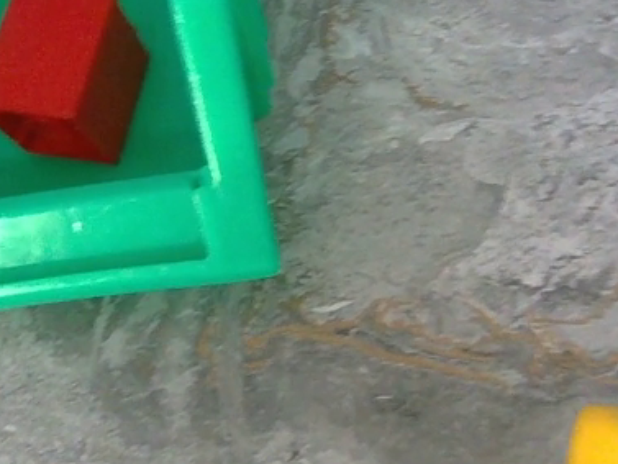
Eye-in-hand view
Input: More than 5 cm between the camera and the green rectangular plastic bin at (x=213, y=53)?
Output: Yep.
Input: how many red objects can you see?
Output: there's one red object.
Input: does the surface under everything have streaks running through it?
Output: yes, it has brownish streaks running through it.
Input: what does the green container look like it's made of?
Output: it looks like it's made of plastic.
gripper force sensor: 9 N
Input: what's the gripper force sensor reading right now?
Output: the gripper force sensor reads 9 N.
